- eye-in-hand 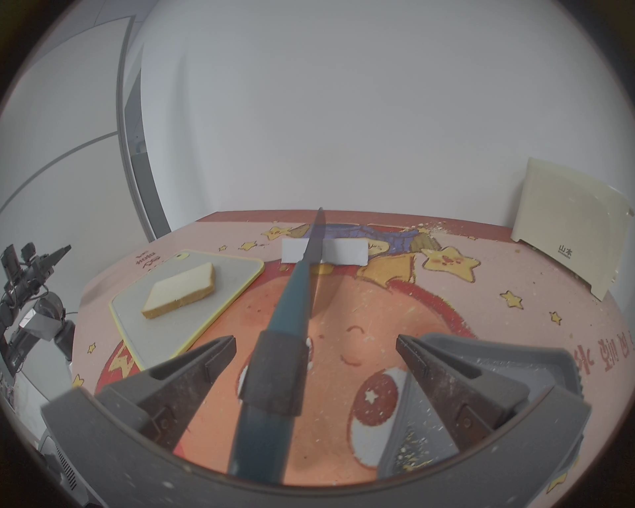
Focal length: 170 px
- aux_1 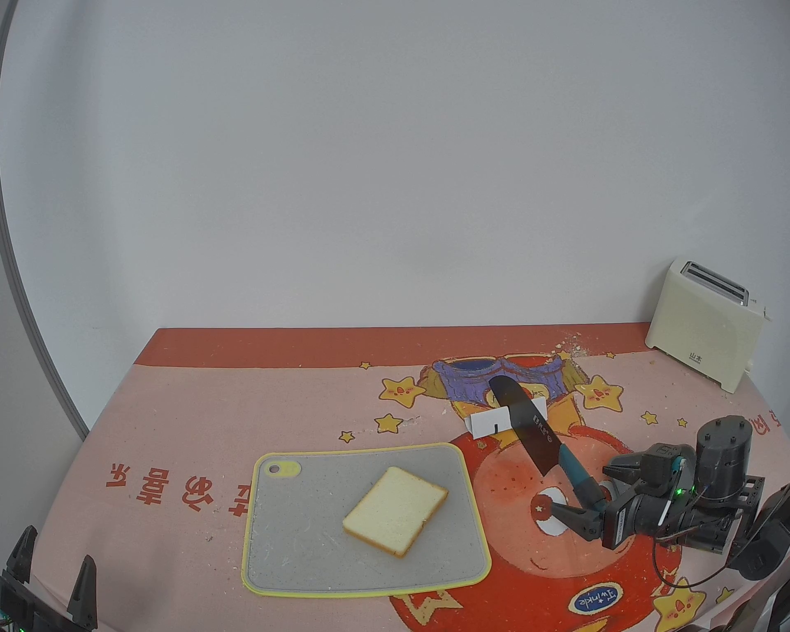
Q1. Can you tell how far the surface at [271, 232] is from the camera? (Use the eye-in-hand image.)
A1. It's 0.359m away.

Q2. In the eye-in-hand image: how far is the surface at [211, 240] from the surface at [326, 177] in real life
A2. 0.329m

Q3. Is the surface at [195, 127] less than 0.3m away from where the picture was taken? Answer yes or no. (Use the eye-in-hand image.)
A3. No

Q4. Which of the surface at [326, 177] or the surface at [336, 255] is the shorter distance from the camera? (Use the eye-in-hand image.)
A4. That's the surface at [336, 255].

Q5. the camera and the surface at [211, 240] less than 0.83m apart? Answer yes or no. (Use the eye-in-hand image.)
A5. Yes

